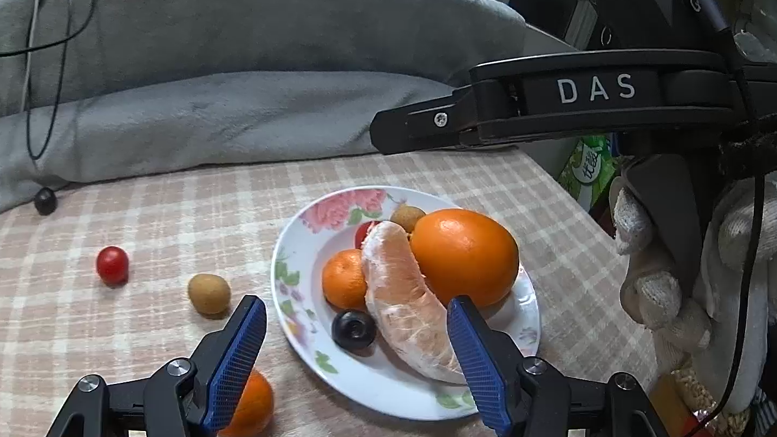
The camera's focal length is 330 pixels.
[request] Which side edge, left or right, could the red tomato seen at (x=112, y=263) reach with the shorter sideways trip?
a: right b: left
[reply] b: left
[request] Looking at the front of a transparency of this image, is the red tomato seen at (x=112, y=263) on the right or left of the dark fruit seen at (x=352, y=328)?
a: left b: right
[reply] a: left
